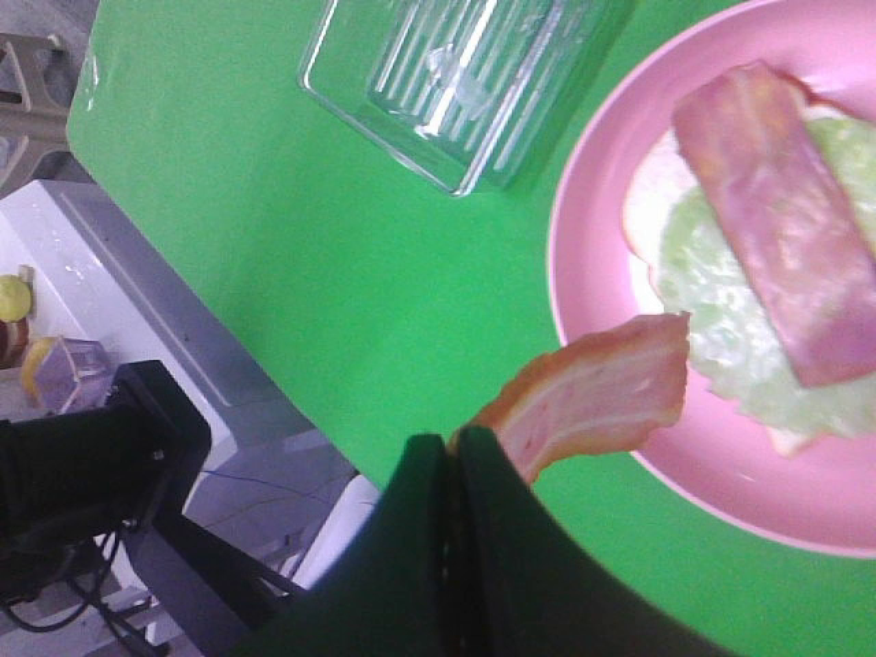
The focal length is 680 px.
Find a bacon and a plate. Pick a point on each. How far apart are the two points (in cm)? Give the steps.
Bacon: pixel (786, 215), depth ≈ 26.1 cm
Plate: pixel (810, 500), depth ≈ 27.8 cm
Difference in the image plane ≈ 11.4 cm
Depth difference = 27.8 − 26.1 = 1.7 cm
Distance = √(difference in the image plane² + depth difference²) = √(11.4² + 1.7²) = 11.5 cm
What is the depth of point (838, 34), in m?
0.27
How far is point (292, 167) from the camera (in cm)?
46.8
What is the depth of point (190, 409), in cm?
51.7
